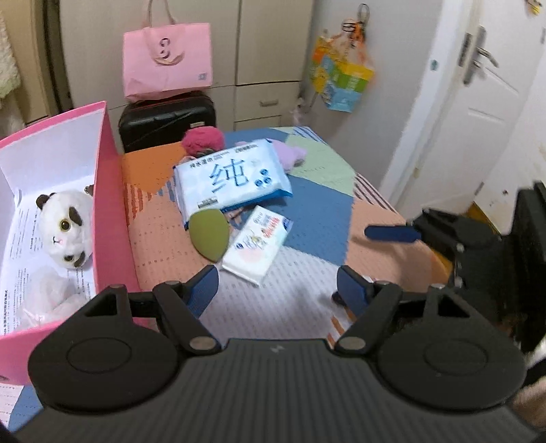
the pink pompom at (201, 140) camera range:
11.9 in
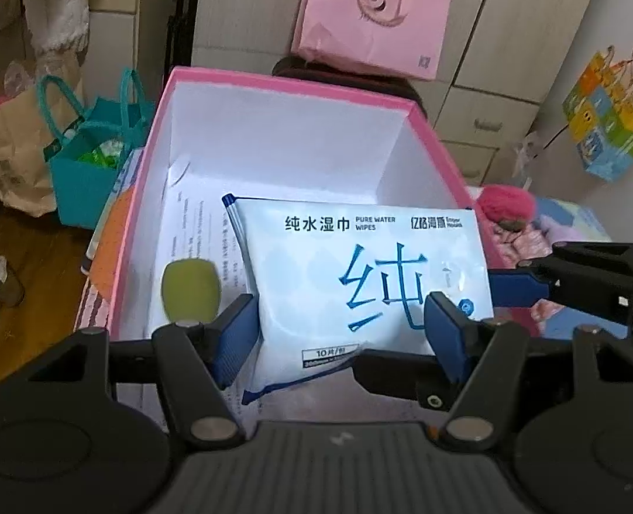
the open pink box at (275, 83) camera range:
12.6 in
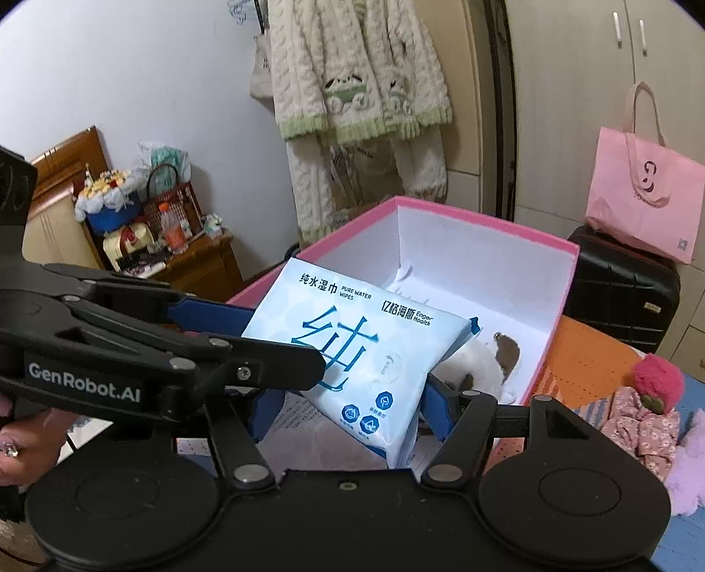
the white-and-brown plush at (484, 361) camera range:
8.7 in
